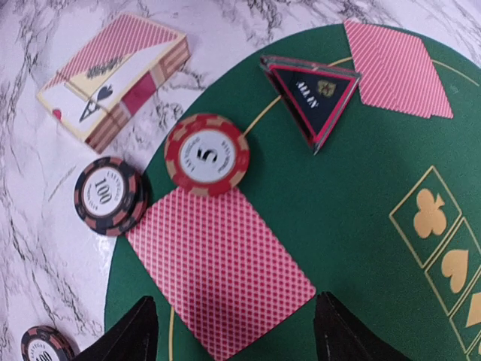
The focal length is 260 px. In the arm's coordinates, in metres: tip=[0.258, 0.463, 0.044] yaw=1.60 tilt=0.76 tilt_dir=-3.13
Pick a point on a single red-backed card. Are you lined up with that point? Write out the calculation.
Single red-backed card: pixel (222, 267)
Spot straight below the gripper: (235, 299)
Offset right in the image ≈ -0.007 m
Offset up in the image ≈ 0.016 m
Image right, in the arm's axes = (cos(yaw), sin(yaw)) = (cos(1.60), sin(1.60)) = (-0.029, 1.000)
Image up, in the arm's axes = (-sin(yaw), cos(yaw)) = (-1.000, -0.029)
Move = offset right × image right + offset up × image up = -0.007 × (-0.029, 1.000) + 0.016 × (-1.000, -0.029) = (-0.016, -0.007) m
New position = tip + move = (0.258, 0.463) + (-0.016, -0.007) = (0.242, 0.456) m
Distance to move = √((-0.016)² + (-0.007)²) = 0.017 m
Lined up (within 0.02 m)? 0.017 < 0.02, so yes
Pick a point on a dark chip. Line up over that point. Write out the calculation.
Dark chip: pixel (109, 195)
Spot straight below the gripper: (235, 299)
Offset right in the image ≈ -0.066 m
Offset up in the image ≈ 0.051 m
Image right, in the arm's axes = (cos(yaw), sin(yaw)) = (cos(1.60), sin(1.60)) = (-0.029, 1.000)
Image up, in the arm's axes = (-sin(yaw), cos(yaw)) = (-1.000, -0.029)
Move = offset right × image right + offset up × image up = -0.066 × (-0.029, 1.000) + 0.051 × (-1.000, -0.029) = (-0.049, -0.067) m
New position = tip + move = (0.258, 0.463) + (-0.049, -0.067) = (0.209, 0.396) m
Distance to move = √((-0.049)² + (-0.067)²) = 0.083 m
Lined up already (within 0.02 m)? 0.083 ≥ 0.02, so no
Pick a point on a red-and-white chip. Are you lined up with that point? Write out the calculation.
Red-and-white chip: pixel (207, 154)
Spot straight below the gripper: (235, 299)
Offset right in the image ≈ -0.014 m
Offset up in the image ≈ 0.069 m
Image right, in the arm's axes = (cos(yaw), sin(yaw)) = (cos(1.60), sin(1.60)) = (-0.029, 1.000)
Image up, in the arm's axes = (-sin(yaw), cos(yaw)) = (-1.000, -0.029)
Move = offset right × image right + offset up × image up = -0.014 × (-0.029, 1.000) + 0.069 × (-1.000, -0.029) = (-0.069, -0.016) m
New position = tip + move = (0.258, 0.463) + (-0.069, -0.016) = (0.189, 0.447) m
Distance to move = √((-0.069)² + (-0.016)²) = 0.071 m
Lined up (within 0.02 m)? 0.071 ≥ 0.02, so no
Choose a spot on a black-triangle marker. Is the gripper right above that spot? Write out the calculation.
Black-triangle marker: pixel (316, 94)
Spot straight below the gripper: (235, 299)
Offset right in the image ≈ 0.049 m
Offset up in the image ≈ 0.114 m
Image right, in the arm's axes = (cos(yaw), sin(yaw)) = (cos(1.60), sin(1.60)) = (-0.029, 1.000)
Image up, in the arm's axes = (-sin(yaw), cos(yaw)) = (-1.000, -0.029)
Move = offset right × image right + offset up × image up = 0.049 × (-0.029, 1.000) + 0.114 × (-1.000, -0.029) = (-0.115, 0.046) m
New position = tip + move = (0.258, 0.463) + (-0.115, 0.046) = (0.143, 0.509) m
Distance to move = √((-0.115)² + 0.046²) = 0.124 m
Lined up (within 0.02 m)? 0.124 ≥ 0.02, so no
